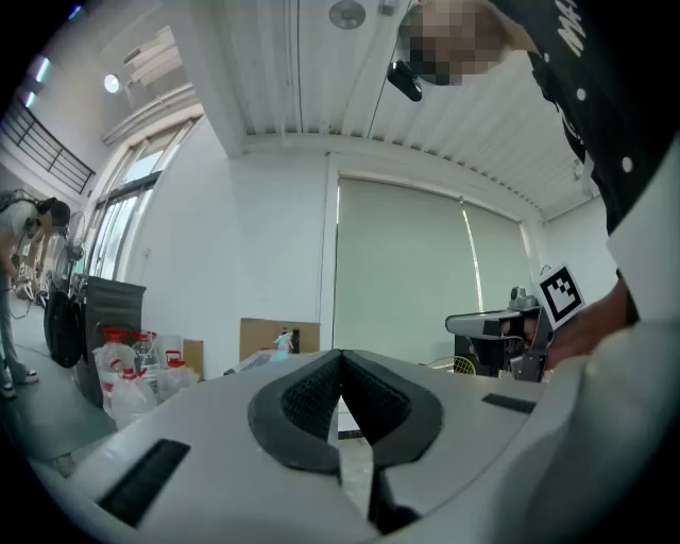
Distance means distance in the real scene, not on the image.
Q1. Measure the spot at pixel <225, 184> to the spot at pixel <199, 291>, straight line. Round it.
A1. Around 1.1 meters.

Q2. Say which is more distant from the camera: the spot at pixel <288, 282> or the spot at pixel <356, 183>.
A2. The spot at pixel <356, 183>.

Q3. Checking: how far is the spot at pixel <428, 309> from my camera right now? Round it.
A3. Around 1.5 meters.

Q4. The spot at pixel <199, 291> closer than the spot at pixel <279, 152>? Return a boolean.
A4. True

